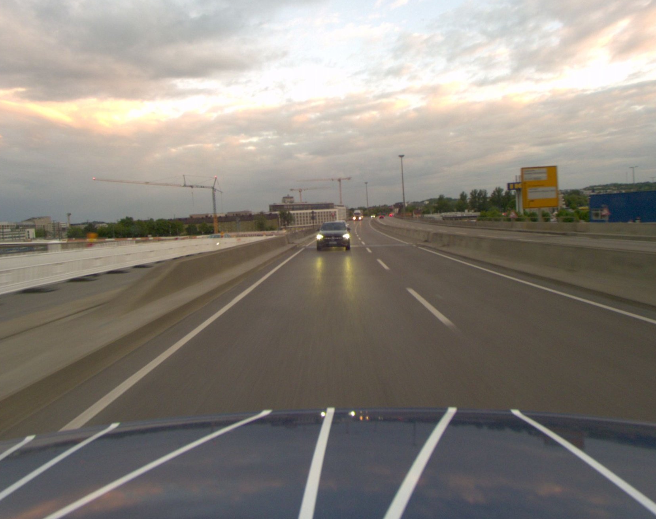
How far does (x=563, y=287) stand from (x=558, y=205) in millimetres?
26689

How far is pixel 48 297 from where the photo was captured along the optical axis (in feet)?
32.9

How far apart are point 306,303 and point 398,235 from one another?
84.9 ft

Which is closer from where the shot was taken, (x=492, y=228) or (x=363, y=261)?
(x=363, y=261)

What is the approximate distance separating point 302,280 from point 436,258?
7.39 m

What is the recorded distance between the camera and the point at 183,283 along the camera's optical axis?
7765 millimetres

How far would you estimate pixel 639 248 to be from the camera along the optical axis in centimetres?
1453

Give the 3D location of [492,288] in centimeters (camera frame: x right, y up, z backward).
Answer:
(396, -67, -868)

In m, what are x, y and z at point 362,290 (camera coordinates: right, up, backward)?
(0.85, -0.73, -8.94)

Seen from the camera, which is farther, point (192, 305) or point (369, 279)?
point (369, 279)

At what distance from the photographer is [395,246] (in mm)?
21848

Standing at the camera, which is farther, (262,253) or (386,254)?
(386,254)

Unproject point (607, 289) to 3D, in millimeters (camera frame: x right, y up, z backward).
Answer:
(5639, -596, -7283)

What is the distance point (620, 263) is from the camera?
7278 mm

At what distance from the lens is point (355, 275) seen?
1121 centimetres

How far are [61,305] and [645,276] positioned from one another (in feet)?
41.2

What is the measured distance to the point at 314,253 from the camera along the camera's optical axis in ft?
61.4

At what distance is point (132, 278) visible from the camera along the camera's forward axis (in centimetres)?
1349

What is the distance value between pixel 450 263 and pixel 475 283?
4294 millimetres

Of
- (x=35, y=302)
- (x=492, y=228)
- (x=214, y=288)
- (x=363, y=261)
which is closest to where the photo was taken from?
(x=214, y=288)

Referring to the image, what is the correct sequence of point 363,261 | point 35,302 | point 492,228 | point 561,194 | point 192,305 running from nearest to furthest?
point 192,305 < point 35,302 < point 363,261 < point 561,194 < point 492,228

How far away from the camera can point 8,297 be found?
9.29m

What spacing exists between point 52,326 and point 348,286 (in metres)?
6.05
